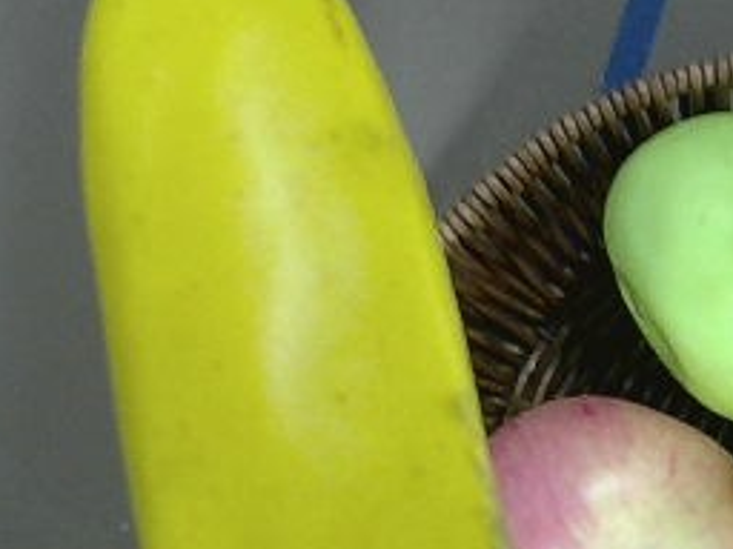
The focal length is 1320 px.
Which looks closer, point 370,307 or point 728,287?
point 370,307

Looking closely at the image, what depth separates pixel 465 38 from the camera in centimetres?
36.6

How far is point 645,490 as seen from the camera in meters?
0.307

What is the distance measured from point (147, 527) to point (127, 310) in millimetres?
23

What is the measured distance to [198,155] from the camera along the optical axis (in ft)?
0.466

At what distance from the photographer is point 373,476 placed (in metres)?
0.134

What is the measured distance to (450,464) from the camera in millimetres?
139

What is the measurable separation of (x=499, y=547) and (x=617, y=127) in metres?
0.205

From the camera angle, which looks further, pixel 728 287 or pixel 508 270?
pixel 508 270

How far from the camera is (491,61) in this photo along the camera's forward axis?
1.203ft

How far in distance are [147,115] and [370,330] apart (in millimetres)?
35

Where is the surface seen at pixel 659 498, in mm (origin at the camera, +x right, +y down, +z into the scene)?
(66, 50, 307)

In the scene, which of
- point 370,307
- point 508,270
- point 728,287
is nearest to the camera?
point 370,307

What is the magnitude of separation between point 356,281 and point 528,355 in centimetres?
22.2

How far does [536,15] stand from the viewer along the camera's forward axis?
364 mm

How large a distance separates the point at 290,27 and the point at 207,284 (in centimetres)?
3.2

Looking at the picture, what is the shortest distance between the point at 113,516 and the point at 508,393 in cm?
12.4

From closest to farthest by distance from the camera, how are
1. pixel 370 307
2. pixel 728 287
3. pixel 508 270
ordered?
pixel 370 307
pixel 728 287
pixel 508 270

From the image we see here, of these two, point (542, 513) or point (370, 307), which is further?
point (542, 513)

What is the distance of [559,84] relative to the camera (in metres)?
0.367

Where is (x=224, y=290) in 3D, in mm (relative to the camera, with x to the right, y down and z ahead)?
(-15, 2, 138)

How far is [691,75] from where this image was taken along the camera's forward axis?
32.3 cm

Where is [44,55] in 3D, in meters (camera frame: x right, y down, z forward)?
(-0.093, -0.063, 0.373)
